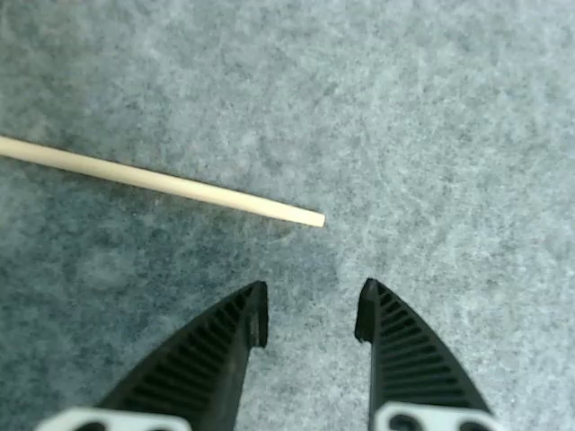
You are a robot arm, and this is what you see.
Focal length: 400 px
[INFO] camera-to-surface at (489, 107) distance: 15.7 cm.
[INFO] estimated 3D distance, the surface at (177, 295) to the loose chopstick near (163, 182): 3.7 cm.
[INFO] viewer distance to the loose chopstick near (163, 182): 13.0 cm.
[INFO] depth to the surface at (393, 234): 14.6 cm.
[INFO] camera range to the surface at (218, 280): 13.4 cm.
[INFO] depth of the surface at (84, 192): 13.0 cm.
